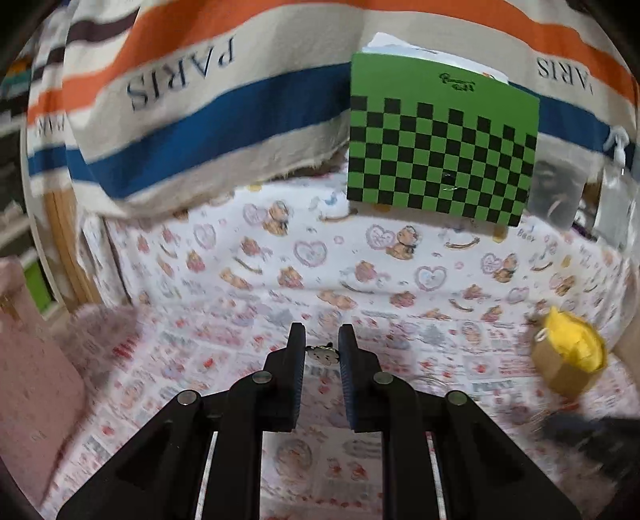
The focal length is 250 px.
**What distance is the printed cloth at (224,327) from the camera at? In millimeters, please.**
about 262 millimeters

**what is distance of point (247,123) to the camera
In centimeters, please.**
about 20.2 centimeters

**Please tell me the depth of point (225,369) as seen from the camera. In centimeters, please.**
about 21.1 centimeters

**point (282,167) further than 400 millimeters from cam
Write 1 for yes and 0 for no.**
0

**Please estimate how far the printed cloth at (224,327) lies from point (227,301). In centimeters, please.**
about 5.1 centimeters

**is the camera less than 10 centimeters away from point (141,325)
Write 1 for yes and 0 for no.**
0

